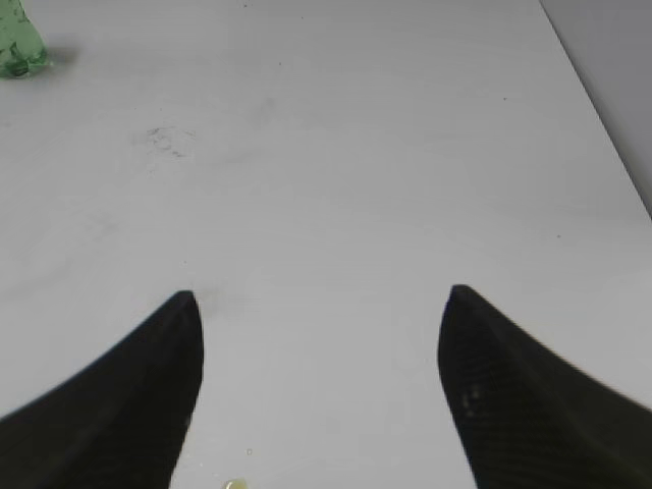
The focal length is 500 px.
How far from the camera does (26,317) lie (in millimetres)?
363

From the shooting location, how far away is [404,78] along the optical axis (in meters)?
0.529

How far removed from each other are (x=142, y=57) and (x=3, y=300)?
30.6cm

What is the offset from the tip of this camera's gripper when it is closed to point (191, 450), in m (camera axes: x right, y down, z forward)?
(-0.083, 0.113, 0.188)

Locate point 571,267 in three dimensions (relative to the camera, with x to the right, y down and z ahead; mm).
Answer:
(186, 32, 387)

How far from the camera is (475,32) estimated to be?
0.580m

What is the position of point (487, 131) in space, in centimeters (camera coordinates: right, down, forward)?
(15.2, -9.0, 47.8)

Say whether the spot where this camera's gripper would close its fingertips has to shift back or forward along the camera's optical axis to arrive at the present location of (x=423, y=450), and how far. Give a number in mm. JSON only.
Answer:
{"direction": "forward", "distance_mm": 187}

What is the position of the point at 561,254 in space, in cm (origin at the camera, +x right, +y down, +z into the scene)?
(18.3, 2.2, 39.4)

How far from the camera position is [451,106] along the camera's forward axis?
50.1 cm

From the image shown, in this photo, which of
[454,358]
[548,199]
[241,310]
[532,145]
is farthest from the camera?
[532,145]

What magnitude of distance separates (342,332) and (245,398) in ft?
0.261

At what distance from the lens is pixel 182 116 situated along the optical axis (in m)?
0.495

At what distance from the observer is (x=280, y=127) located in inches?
19.09

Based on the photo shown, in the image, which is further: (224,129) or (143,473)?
(224,129)

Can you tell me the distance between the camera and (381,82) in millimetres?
526

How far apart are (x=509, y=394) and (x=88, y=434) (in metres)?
0.066

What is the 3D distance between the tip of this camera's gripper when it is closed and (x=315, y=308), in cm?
24.8

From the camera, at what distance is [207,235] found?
1.335ft

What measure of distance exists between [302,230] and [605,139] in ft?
0.982

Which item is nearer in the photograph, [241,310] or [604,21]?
[241,310]

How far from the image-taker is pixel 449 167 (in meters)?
0.451

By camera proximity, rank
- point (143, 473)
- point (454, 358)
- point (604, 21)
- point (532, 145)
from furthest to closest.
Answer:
point (604, 21)
point (532, 145)
point (454, 358)
point (143, 473)

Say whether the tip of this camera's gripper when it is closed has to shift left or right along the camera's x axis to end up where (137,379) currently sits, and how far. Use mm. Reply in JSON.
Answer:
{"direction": "left", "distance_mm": 29}

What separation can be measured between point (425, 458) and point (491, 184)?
9.31 inches

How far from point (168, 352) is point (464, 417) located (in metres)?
0.063

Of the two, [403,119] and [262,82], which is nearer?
[403,119]
